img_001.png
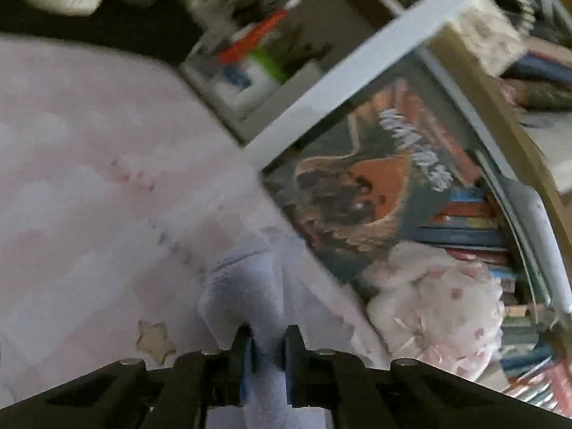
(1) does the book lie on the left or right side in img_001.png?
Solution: right
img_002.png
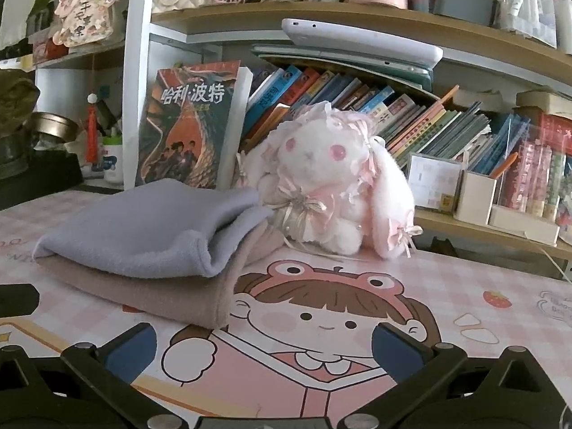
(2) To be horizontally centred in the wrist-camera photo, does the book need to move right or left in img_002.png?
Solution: right
